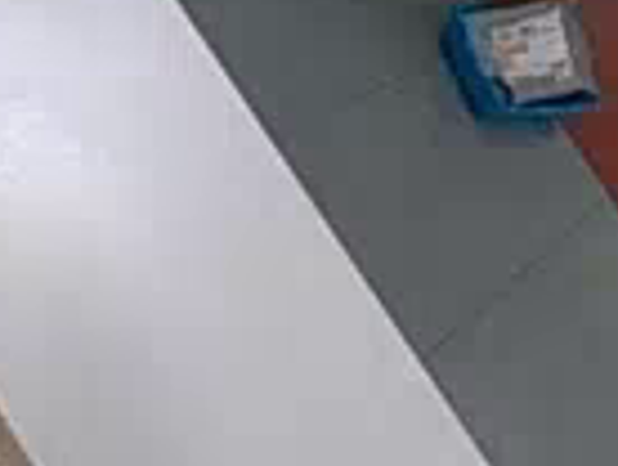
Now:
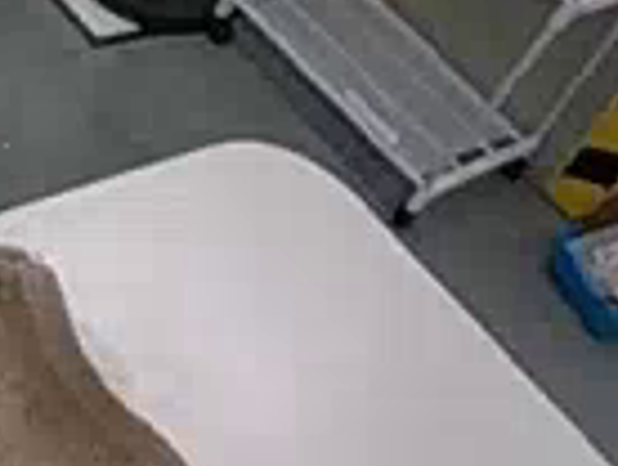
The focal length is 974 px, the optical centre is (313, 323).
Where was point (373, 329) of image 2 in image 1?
[140, 105]
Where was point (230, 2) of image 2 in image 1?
out of view
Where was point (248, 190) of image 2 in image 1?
out of view
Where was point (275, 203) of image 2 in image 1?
out of view
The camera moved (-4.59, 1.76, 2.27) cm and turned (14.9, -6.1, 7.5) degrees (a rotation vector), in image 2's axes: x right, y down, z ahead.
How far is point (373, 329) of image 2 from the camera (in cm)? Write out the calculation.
Same point in image 1: (140, 105)
Lens distortion: small
Corrected for the turn = (140, 105) rotated by (-14.9, 6.1, -7.5) degrees = (238, 379)
Parallax in x = 238 - 373 = -135 px
Pixels from centre = 238 - 313 = -75 px
Depth = (focal length * move right - pixels from centre * move ahead) / parallax = (974 * (-4.59) - (-75) * 2.27) / (-135) = (-4470.66 - (-170.25)) / (-135) = -4300.41 / (-135) = 31.9 cm
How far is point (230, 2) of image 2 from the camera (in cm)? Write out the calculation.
Same point in image 1: out of view, so can't triangulate
Depth: about 181.3 cm
